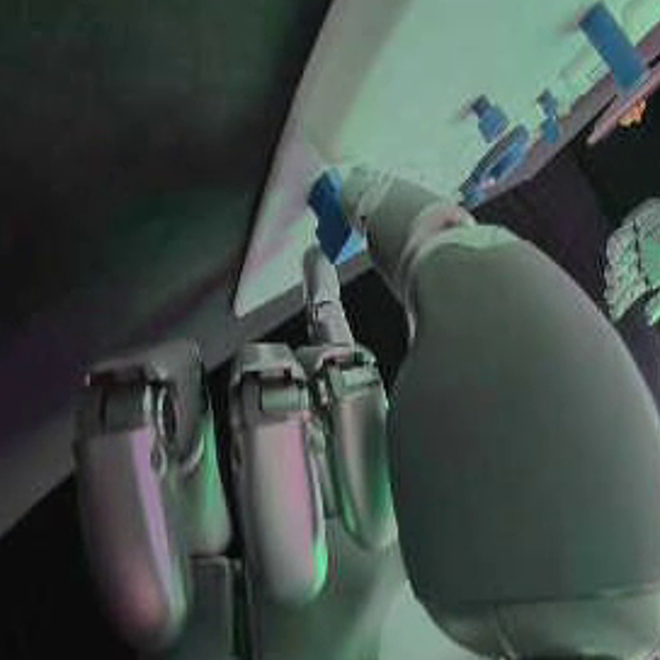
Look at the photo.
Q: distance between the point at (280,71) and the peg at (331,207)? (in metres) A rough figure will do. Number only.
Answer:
0.05
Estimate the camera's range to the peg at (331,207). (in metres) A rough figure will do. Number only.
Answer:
0.12
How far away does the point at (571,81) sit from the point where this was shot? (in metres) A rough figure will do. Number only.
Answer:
0.18
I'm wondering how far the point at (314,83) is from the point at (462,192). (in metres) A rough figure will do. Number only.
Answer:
0.24
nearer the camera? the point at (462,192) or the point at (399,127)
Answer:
point at (399,127)
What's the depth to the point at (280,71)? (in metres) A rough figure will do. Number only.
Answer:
0.08
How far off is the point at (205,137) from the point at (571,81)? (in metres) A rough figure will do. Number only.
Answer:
0.26
